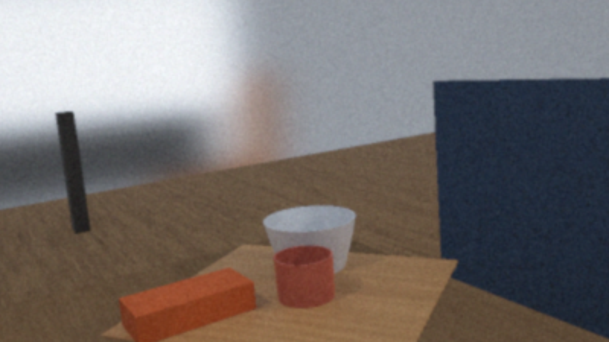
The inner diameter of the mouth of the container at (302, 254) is 7.5 cm.
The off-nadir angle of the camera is 79 deg.
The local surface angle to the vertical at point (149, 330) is 0 deg.
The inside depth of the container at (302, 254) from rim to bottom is 5.3 cm.
